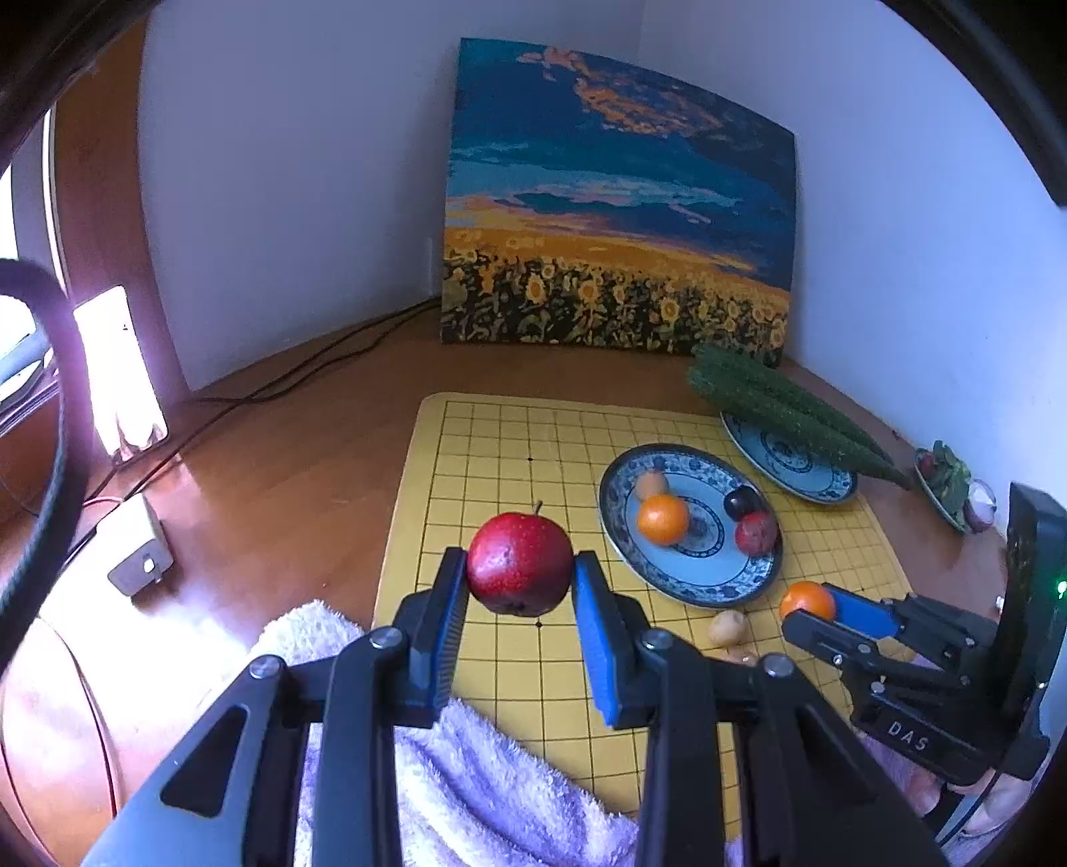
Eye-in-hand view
The red fruit at (520, 558) — how wide is it in reality? 30 mm
What's the distance between the sunflower painting at (620, 206) and the red fruit at (520, 558)? 447 mm
Depth estimate for the sunflower painting, please. 399 mm
